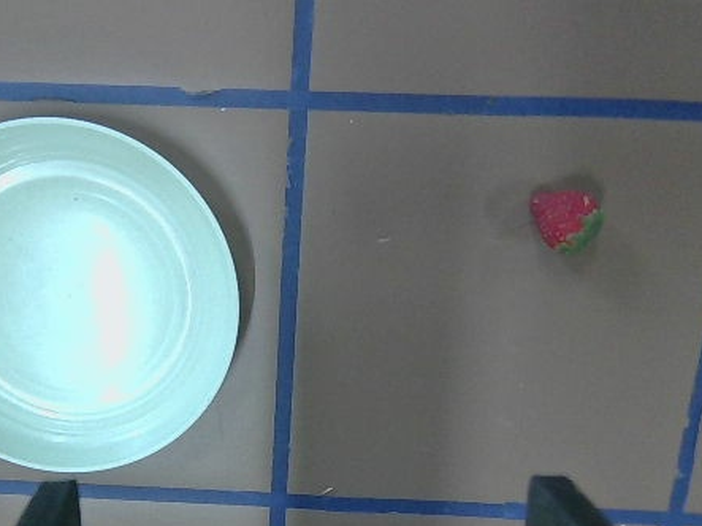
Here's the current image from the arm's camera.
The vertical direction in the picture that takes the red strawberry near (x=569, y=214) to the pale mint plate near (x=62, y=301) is down.
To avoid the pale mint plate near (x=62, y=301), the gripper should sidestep right.
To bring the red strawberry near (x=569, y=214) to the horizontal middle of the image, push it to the left.
